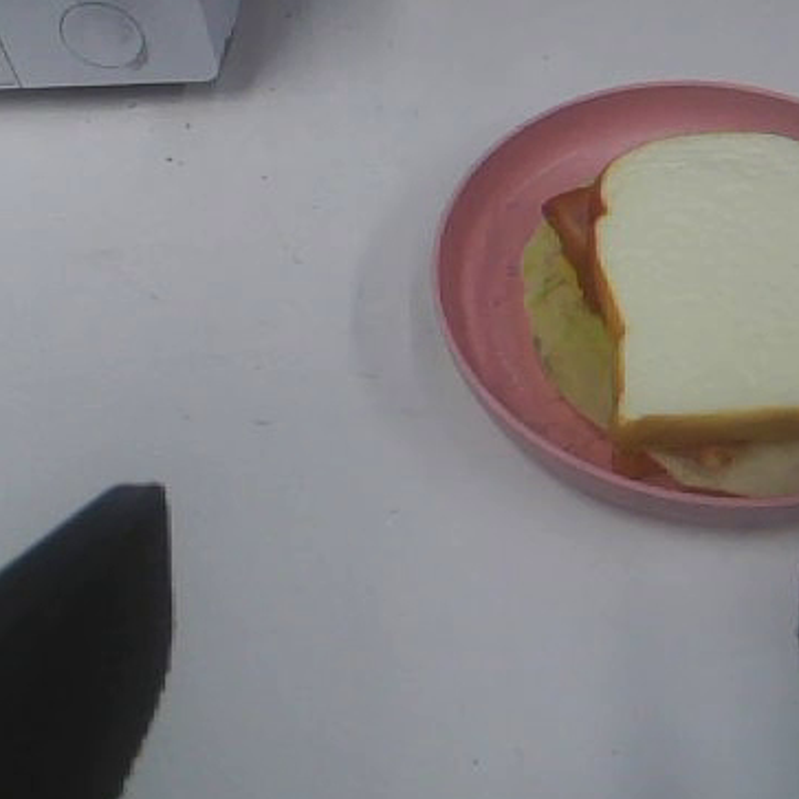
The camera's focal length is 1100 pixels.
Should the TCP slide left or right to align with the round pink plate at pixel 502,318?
right
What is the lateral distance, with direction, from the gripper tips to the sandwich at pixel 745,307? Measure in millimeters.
right 95 millimeters
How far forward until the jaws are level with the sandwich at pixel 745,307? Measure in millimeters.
about 252 millimeters
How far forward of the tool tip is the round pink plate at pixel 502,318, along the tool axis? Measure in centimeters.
about 29.9 centimeters
